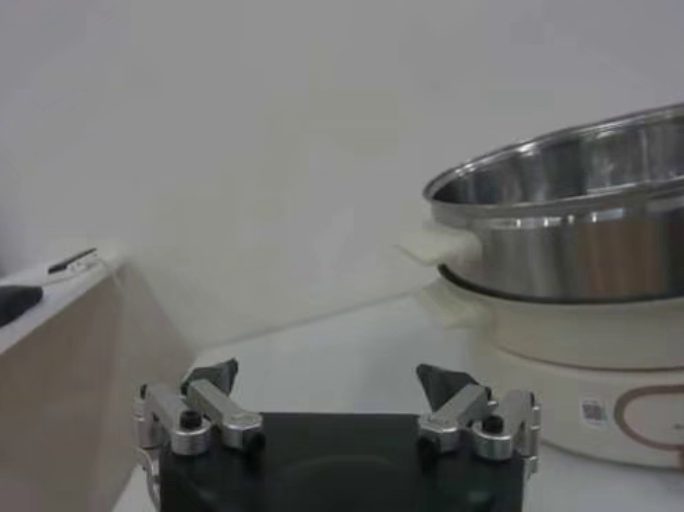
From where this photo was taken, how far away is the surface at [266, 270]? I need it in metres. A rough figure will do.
0.75 metres
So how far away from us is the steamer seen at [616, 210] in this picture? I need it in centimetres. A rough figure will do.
29 centimetres
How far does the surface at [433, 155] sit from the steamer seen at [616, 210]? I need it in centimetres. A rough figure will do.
44 centimetres
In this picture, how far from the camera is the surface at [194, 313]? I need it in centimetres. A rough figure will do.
77 centimetres
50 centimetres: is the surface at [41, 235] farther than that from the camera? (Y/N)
Y
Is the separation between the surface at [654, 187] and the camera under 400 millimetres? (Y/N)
Y
